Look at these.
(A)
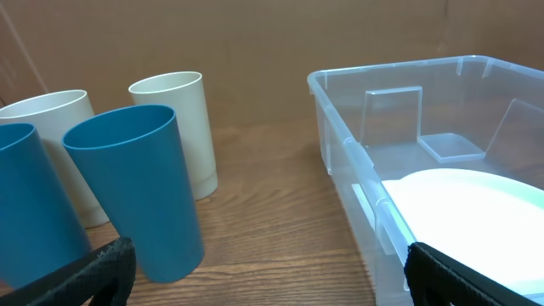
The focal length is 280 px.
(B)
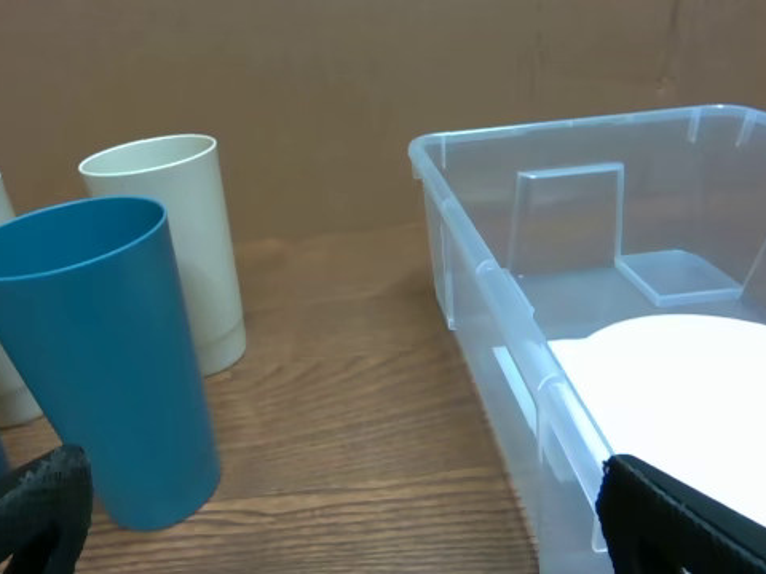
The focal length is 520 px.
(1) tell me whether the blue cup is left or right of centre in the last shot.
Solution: left
